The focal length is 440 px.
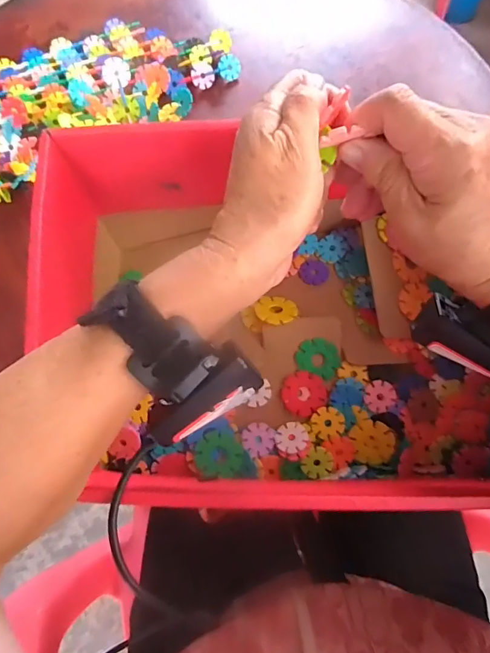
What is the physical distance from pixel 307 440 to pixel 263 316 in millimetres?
129

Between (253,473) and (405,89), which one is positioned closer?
(405,89)

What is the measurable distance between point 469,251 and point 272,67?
20.80 inches

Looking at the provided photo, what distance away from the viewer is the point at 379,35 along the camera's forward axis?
660mm

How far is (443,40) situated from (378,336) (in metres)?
0.491

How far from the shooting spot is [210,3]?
0.666 m

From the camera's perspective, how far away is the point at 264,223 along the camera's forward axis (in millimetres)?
211

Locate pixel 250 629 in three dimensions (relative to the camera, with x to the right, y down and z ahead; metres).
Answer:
(0.003, 0.181, 0.265)

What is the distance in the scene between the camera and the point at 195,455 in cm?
41.0

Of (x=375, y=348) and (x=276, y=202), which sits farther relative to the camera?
(x=375, y=348)

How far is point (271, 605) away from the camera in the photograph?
0.281 metres

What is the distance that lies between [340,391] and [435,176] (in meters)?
0.265

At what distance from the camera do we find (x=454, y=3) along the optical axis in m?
1.286

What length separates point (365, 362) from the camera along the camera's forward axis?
446 mm

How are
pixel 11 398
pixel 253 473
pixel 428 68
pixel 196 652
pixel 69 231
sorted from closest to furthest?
pixel 11 398
pixel 196 652
pixel 69 231
pixel 253 473
pixel 428 68

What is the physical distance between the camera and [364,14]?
0.674 metres

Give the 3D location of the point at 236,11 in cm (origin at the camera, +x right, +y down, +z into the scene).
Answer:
(-1.2, -46.8, 66.2)

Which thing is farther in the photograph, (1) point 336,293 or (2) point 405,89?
(1) point 336,293

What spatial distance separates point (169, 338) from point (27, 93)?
53.7 centimetres

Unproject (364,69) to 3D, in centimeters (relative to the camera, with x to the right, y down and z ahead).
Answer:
(16.9, -36.4, 63.2)

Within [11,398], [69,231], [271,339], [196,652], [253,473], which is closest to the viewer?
[11,398]

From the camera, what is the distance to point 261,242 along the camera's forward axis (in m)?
0.213

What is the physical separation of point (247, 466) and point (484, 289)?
254mm
